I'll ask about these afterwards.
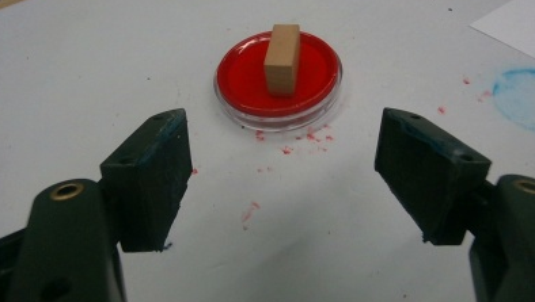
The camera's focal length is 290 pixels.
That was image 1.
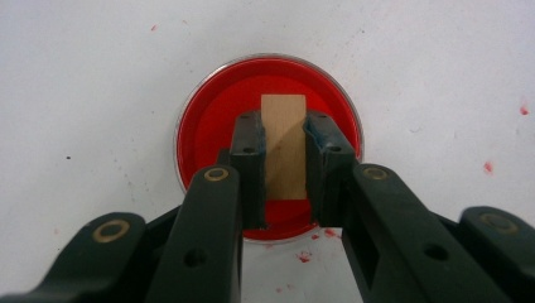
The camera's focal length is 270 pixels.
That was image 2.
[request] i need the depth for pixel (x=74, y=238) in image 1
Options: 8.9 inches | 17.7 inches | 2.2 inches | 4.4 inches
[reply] 2.2 inches
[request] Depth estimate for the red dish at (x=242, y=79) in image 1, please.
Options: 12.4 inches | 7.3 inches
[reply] 7.3 inches
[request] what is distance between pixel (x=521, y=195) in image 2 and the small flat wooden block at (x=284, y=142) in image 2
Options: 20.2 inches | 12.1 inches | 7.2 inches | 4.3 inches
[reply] 4.3 inches
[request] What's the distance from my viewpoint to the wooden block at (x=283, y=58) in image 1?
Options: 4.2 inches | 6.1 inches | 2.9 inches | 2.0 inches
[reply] 6.1 inches
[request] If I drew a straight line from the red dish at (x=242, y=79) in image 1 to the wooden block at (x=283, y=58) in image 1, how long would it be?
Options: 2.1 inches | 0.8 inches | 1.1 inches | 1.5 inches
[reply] 1.5 inches
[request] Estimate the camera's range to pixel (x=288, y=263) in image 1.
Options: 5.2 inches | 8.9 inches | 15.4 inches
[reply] 5.2 inches
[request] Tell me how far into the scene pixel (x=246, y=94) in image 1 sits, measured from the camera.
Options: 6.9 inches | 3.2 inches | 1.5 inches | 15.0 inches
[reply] 6.9 inches
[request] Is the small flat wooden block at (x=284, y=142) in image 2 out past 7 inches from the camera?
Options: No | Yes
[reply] No
